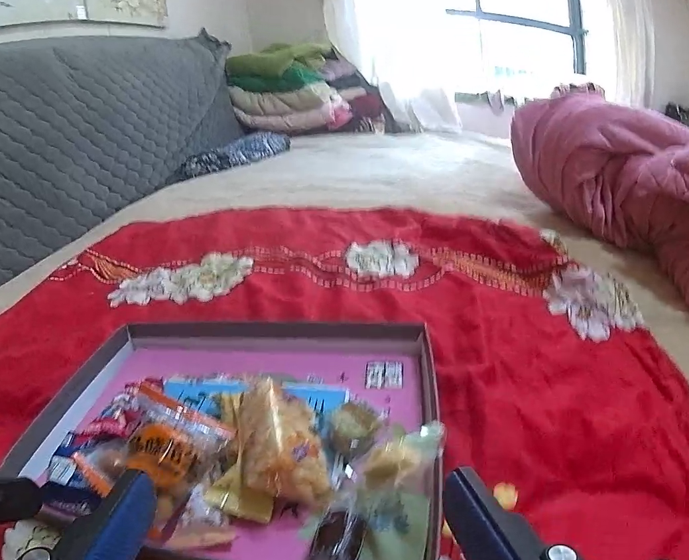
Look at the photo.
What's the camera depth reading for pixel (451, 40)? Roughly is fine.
249cm.
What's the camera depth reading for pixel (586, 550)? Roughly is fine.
16cm.
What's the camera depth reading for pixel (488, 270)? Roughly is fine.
48cm.
